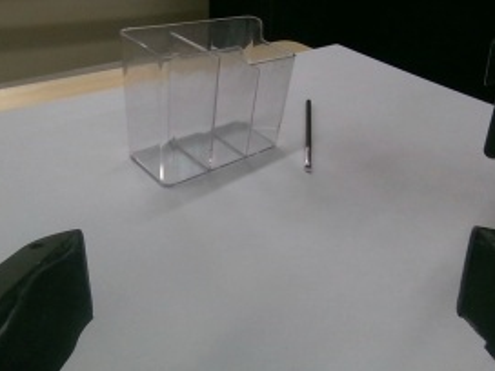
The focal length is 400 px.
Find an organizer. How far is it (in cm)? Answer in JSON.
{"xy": [206, 73], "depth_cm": 26.4}
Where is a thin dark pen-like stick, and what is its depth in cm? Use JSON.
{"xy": [308, 104], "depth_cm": 44.3}
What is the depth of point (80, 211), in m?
0.27
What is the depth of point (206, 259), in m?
0.25
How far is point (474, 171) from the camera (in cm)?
37.9
